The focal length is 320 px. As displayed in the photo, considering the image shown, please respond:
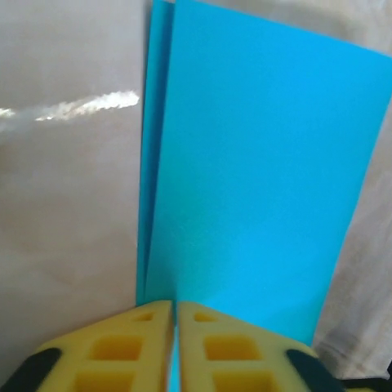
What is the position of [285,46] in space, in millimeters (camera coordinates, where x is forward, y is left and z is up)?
(90, -24, 41)

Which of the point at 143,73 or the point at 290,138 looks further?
the point at 290,138

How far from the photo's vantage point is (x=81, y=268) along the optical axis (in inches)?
2.75

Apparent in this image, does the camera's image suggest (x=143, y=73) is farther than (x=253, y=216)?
No

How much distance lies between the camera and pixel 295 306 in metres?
0.142

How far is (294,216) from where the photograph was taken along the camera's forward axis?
0.120 meters

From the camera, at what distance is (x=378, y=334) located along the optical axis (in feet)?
0.846

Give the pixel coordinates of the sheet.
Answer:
(257, 163)

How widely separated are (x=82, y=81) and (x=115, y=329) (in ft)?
0.174

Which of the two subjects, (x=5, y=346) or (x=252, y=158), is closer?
(x=5, y=346)

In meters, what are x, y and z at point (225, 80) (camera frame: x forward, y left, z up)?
(0.081, -0.007, 0.029)

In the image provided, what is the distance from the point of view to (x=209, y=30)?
7.4cm

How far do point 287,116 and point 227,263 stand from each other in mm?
49

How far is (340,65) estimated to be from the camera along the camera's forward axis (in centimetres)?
11.0

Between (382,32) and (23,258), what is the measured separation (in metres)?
0.156

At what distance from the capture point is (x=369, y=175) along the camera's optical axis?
0.166 meters

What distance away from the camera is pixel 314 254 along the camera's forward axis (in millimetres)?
139
